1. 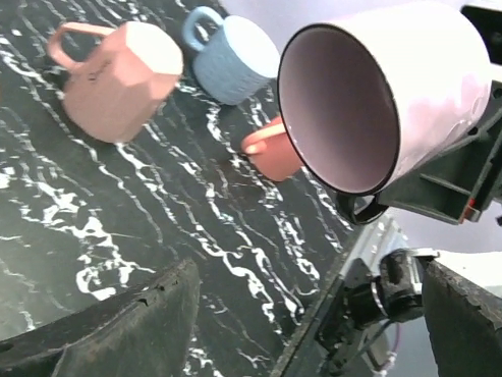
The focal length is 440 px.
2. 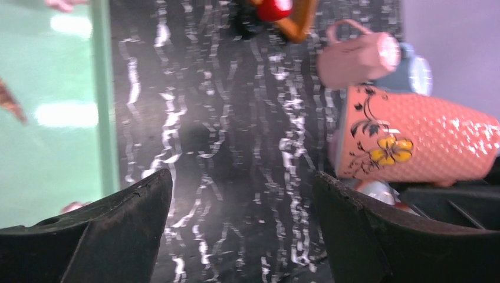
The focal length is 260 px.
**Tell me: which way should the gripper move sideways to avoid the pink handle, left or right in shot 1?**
right

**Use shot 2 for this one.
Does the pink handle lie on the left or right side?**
right

